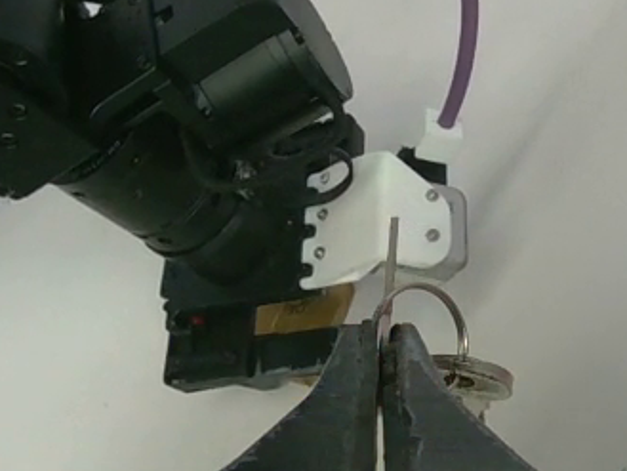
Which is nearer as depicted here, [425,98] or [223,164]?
[223,164]

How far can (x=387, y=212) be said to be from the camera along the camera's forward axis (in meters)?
0.35

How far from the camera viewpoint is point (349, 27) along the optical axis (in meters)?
0.64

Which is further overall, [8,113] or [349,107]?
[349,107]

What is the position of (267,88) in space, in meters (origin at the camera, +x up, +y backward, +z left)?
(0.052, -0.298, 0.015)

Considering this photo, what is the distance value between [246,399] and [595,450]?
19.9cm

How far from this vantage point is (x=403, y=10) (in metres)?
0.63

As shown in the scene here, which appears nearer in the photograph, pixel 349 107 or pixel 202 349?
pixel 202 349

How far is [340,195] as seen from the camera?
1.207ft

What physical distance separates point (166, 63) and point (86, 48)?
0.03 metres

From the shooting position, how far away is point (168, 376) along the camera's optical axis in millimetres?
415

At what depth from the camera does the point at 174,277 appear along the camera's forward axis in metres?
0.42

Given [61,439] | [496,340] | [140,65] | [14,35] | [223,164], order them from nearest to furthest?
[14,35], [140,65], [223,164], [496,340], [61,439]

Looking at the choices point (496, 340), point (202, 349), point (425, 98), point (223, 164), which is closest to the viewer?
point (223, 164)

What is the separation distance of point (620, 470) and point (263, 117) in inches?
10.14

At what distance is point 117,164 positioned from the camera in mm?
316

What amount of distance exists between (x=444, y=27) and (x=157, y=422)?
34.4cm

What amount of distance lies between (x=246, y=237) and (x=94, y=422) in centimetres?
20.0

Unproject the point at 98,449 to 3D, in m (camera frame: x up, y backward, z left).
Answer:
(-0.126, -0.495, 0.125)

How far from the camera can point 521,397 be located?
44.0 centimetres

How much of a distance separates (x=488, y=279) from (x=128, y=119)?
0.26 meters

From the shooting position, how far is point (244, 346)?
0.40 meters

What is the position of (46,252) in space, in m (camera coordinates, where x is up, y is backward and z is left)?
(-0.012, -0.592, 0.184)
